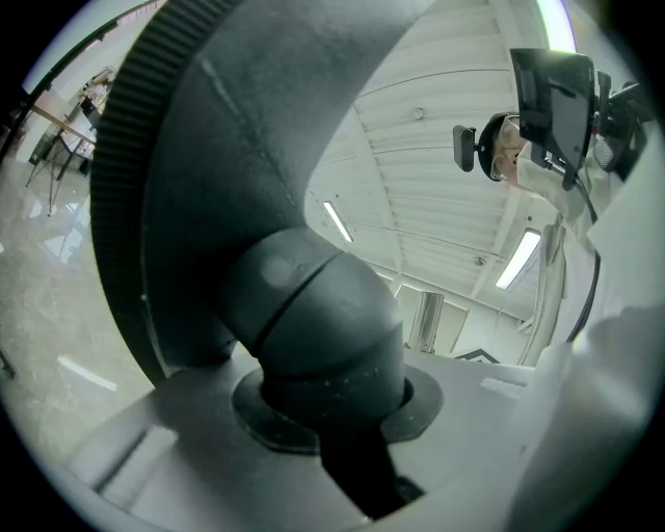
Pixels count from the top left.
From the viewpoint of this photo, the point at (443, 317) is 2.90 m away.
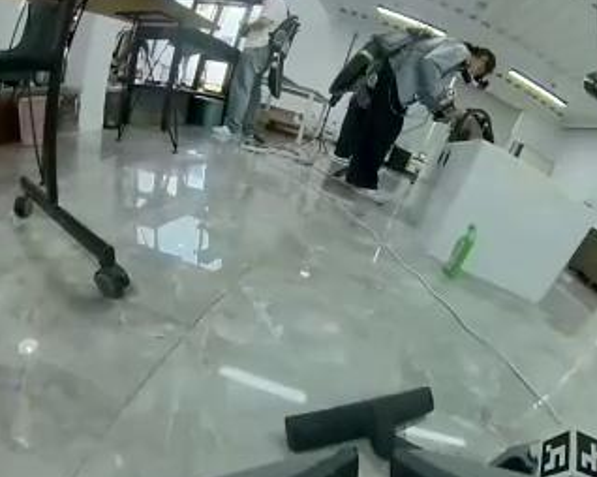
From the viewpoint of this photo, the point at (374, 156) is 1.97 m away.
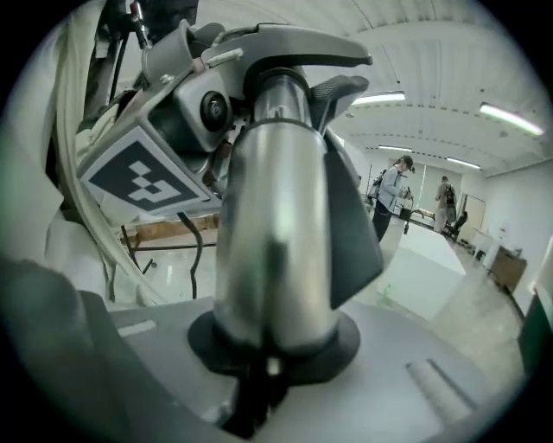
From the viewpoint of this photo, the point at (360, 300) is 1.01 m away.
